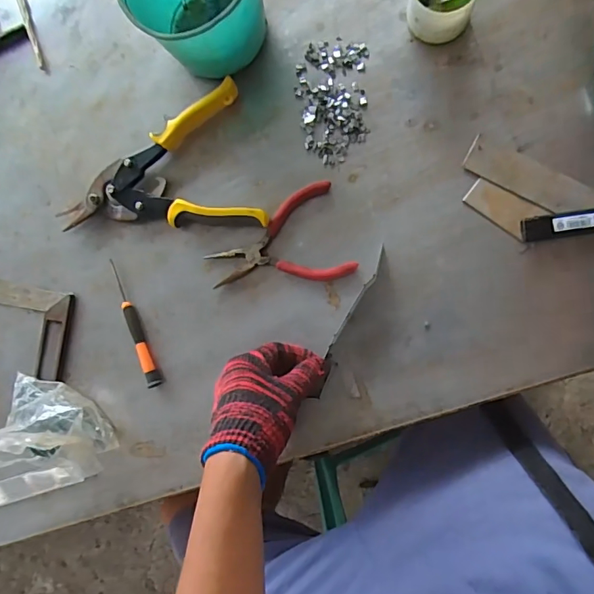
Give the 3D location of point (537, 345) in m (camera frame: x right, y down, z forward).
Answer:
(0.235, 0.048, 0.464)

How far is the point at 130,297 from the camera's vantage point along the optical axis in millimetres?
519

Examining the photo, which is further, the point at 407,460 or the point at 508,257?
the point at 407,460

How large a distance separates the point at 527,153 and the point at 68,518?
61.6 cm

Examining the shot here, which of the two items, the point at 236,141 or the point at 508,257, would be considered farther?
the point at 236,141

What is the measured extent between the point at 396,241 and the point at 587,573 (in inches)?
12.89

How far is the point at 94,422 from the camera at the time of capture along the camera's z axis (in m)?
0.492

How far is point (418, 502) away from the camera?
1.625 feet

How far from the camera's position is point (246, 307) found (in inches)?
19.78

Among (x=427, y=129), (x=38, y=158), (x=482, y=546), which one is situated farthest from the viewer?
(x=38, y=158)

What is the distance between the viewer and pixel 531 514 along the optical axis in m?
0.436

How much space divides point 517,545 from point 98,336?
46.3 cm

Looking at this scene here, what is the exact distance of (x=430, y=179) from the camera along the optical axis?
0.485 m

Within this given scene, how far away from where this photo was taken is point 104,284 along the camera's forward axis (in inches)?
20.59

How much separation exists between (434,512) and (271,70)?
1.609ft

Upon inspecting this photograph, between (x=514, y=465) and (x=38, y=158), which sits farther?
(x=38, y=158)

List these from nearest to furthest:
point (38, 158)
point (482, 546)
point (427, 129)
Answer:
point (482, 546)
point (427, 129)
point (38, 158)

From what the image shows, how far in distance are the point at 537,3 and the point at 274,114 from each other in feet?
0.948

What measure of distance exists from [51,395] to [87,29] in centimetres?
41.3

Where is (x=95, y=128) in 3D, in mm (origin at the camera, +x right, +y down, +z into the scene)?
(-227, -190, 536)

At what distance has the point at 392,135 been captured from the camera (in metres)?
0.492

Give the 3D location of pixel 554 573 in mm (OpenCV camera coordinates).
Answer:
(213, 229, 394)

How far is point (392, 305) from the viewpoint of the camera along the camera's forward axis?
0.486 m
